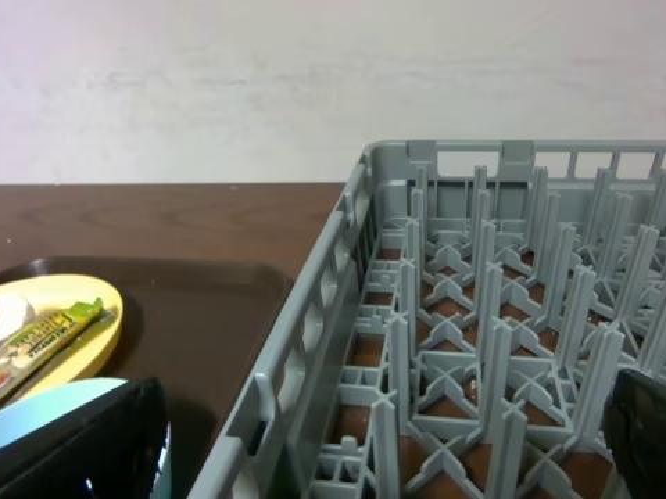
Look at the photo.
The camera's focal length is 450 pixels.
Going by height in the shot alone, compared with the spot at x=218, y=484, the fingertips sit higher.
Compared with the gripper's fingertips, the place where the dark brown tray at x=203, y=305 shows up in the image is higher.
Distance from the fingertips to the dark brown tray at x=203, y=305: 33.7 centimeters.
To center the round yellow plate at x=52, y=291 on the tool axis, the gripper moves 29.1 centimeters left and 12.9 centimeters down.
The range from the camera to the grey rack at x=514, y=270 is 41.0 centimeters.
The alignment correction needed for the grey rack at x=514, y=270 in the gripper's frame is 12.1 centimeters right and 11.8 centimeters down.
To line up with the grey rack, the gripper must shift right.
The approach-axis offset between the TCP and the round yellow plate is 26.9 centimeters.
